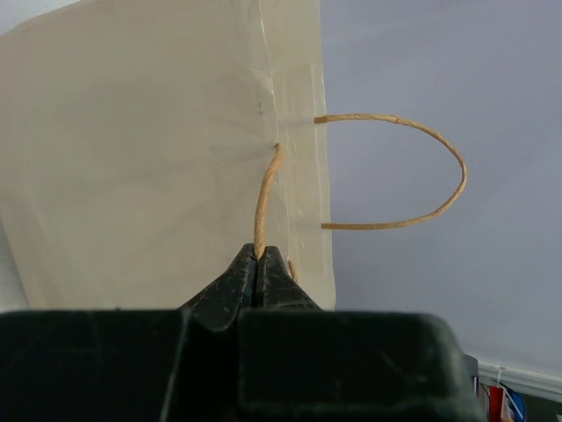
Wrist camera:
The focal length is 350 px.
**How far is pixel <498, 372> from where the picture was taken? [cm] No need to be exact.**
about 80 centimetres

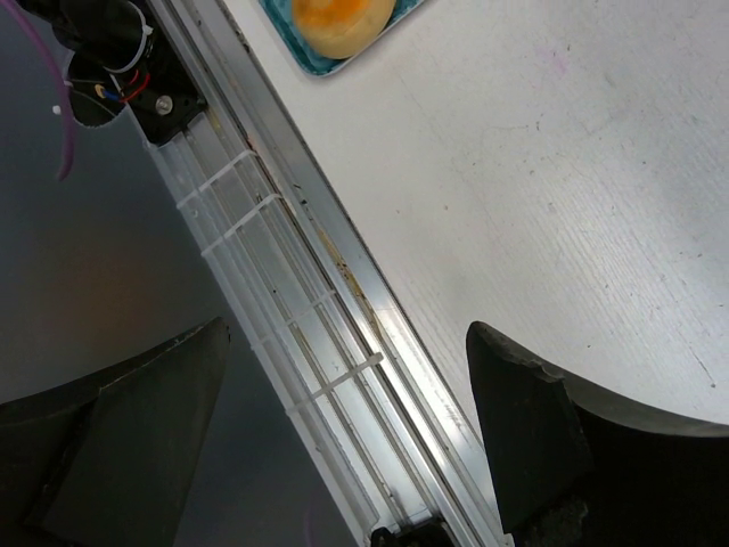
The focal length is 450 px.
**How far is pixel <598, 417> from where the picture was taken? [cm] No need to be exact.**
about 7 centimetres

